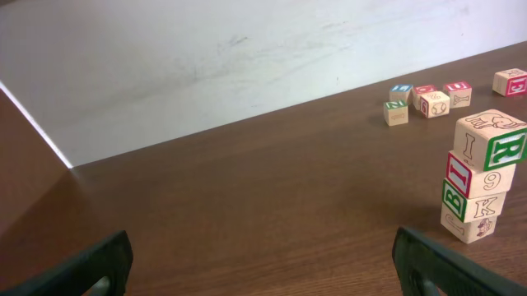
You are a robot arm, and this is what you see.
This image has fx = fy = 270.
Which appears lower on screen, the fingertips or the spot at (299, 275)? the spot at (299, 275)
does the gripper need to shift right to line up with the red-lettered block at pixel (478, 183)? yep
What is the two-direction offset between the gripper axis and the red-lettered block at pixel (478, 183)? right: 163 millimetres, down: 41 millimetres
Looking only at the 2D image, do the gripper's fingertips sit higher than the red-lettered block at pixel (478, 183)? nope
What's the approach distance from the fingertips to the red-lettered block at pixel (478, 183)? about 99 millimetres
